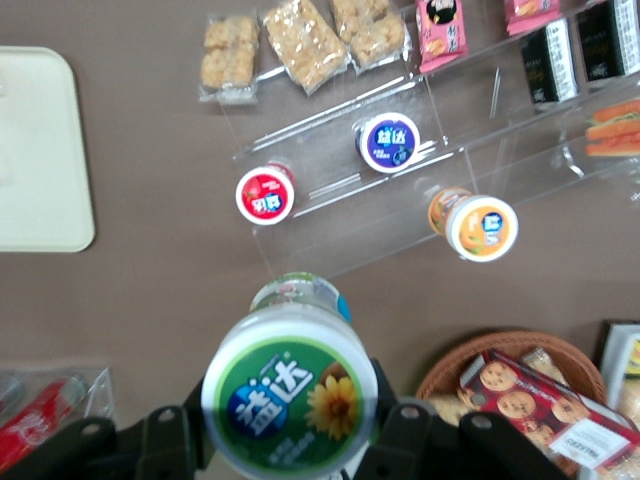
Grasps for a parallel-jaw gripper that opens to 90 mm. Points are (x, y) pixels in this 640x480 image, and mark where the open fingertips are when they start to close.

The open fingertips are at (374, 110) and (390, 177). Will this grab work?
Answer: Yes

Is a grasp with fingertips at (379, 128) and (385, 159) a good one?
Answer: No

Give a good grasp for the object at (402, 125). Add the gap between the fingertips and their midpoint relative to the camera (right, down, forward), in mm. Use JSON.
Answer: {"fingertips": [[383, 181], [386, 104]], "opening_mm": 76, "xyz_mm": [61, -97, 388]}

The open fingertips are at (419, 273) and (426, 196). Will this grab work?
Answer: No

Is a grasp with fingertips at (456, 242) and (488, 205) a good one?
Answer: No

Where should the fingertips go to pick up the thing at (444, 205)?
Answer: [[449, 259], [493, 185]]

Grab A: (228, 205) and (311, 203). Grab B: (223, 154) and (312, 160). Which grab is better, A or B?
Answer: A

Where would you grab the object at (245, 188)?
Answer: [[241, 166], [295, 218]]

